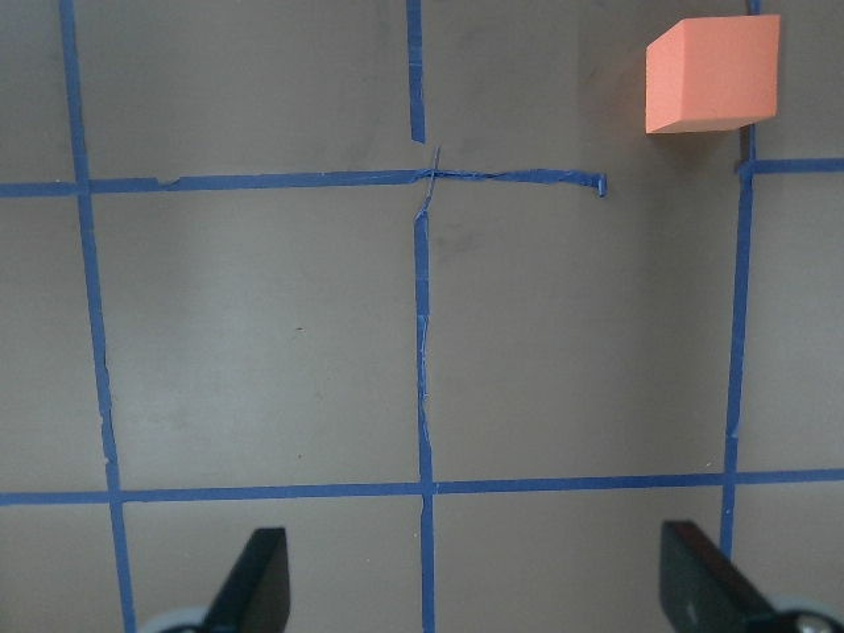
Query: What's the horizontal offset of the orange block from the tool tip in this view in metres? Format: JSON Use signs: + is right.
Result: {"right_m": 0.163}
Query: The blue tape at x=414, y=92 on the left side of the tool? Format: JSON
Result: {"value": true}
Query: How far must I push the gripper forward so the fingertips line up with the orange block in metres? Format: JSON
Result: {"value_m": 0.241}
